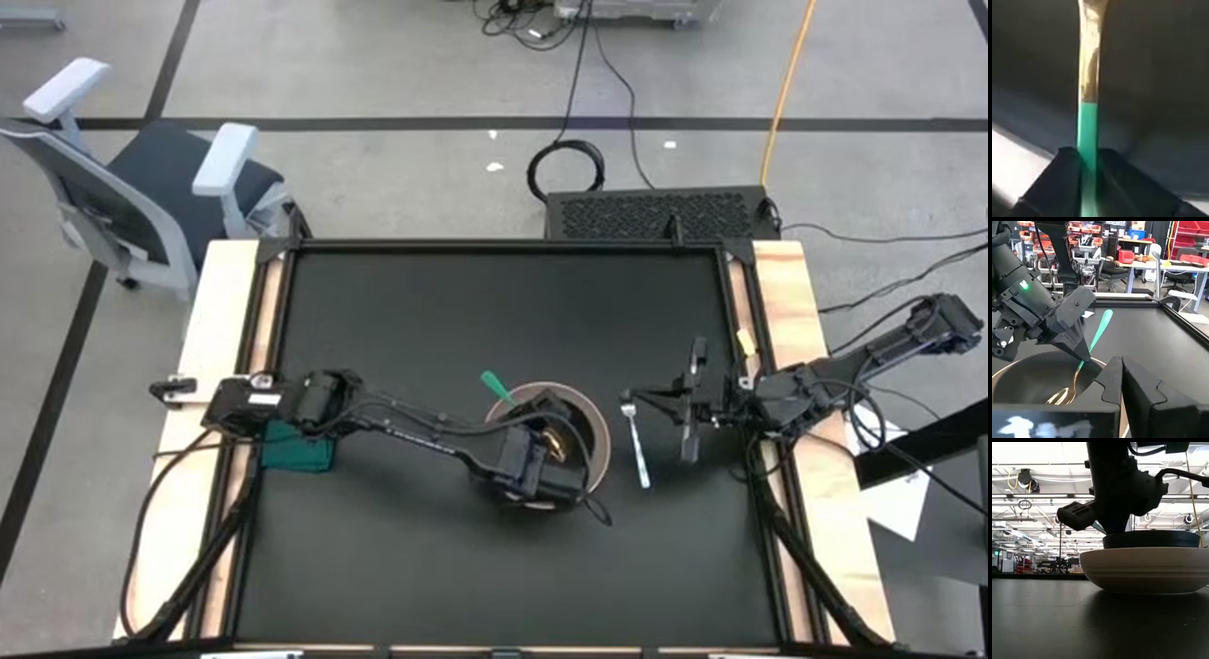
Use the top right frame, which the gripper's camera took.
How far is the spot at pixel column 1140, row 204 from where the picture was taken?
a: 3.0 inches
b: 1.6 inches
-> a
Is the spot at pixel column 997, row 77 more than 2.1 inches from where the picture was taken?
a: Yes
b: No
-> a
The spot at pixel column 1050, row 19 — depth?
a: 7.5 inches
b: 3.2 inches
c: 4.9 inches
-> c
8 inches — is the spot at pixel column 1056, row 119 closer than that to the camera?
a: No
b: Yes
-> b
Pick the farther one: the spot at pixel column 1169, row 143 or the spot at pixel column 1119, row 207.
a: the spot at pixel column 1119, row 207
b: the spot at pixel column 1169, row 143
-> b
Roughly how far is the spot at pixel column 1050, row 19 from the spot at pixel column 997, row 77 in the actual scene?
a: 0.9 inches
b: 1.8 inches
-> a
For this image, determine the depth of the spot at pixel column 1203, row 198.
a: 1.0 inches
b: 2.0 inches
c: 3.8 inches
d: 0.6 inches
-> c
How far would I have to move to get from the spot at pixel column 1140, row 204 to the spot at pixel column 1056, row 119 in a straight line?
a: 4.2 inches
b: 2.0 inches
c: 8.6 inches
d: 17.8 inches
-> b
